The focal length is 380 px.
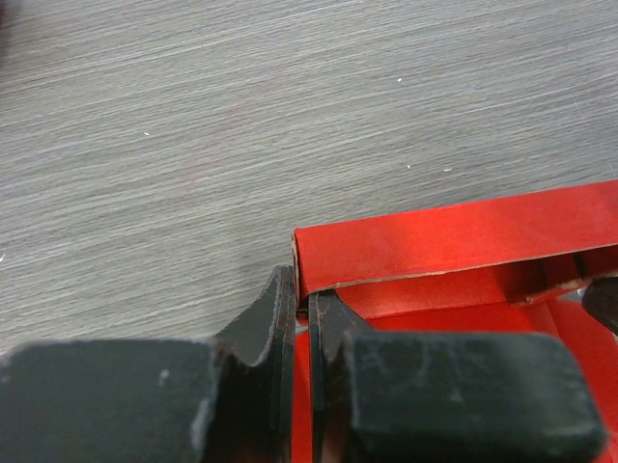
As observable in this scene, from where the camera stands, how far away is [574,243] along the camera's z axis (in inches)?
4.52

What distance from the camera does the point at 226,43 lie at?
238 mm

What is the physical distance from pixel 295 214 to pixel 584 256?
5.11 inches

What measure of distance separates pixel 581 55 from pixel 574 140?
6.0cm

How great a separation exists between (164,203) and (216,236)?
36 millimetres

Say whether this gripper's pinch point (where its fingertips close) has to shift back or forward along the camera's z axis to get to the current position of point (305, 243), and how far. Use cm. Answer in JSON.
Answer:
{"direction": "back", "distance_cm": 3.1}

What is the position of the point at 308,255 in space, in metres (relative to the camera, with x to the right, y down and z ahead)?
(0.000, 0.007, 0.116)

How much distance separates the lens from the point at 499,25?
238mm

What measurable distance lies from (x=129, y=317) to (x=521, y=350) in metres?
0.195

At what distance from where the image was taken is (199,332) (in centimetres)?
18.8

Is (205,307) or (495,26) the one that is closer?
(205,307)

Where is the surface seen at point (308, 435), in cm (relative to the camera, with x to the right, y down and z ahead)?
(-0.1, 9.2, 17.1)

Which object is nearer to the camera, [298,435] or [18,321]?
[298,435]

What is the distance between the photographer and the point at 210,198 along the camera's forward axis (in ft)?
0.684

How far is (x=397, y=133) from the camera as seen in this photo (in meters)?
0.217

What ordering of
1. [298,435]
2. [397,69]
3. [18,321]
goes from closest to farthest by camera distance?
[298,435]
[18,321]
[397,69]

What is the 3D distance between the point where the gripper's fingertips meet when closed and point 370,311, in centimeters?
4.8

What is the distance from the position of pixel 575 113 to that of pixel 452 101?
0.235 feet

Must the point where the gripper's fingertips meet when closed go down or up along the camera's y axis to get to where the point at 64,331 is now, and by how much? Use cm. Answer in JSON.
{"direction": "down", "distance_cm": 3.1}

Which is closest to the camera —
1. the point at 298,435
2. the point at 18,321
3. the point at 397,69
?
the point at 298,435

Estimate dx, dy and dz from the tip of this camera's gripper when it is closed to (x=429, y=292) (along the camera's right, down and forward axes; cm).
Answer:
(6.1, 1.0, 3.2)

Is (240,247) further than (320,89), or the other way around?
(320,89)

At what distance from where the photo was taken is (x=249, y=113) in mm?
223

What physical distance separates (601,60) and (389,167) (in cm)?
15.0

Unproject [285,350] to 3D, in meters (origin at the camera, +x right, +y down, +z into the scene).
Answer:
(-0.005, 0.023, 0.076)

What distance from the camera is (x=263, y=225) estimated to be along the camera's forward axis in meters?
0.203

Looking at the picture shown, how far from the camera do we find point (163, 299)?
7.61 inches
